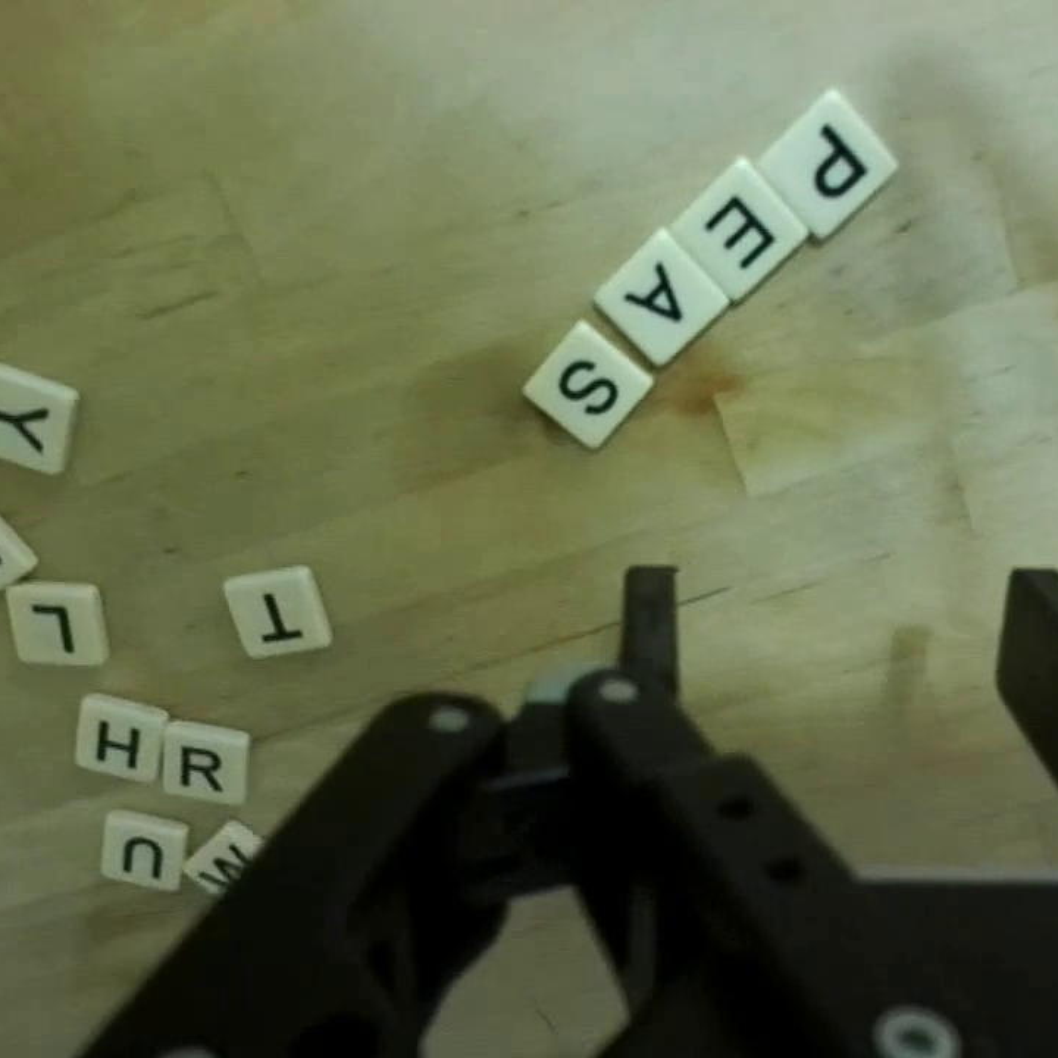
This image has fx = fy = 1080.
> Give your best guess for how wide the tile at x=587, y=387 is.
1.9 centimetres
